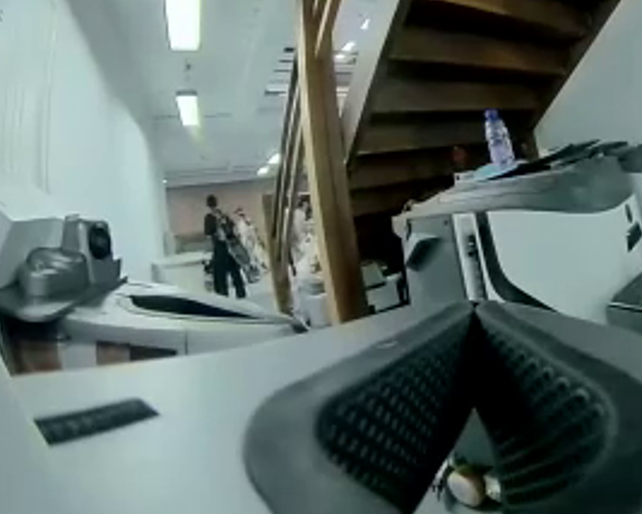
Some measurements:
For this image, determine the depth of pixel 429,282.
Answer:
Around 1071 mm.
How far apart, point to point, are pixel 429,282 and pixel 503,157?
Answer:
Around 443 mm.
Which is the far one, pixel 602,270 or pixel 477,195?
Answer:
Pixel 477,195.
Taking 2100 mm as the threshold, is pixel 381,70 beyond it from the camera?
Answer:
No.
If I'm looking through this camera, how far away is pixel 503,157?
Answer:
Around 975 mm.
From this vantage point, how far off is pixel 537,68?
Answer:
Around 1446 mm.
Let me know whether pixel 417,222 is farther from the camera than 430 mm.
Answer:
Yes.
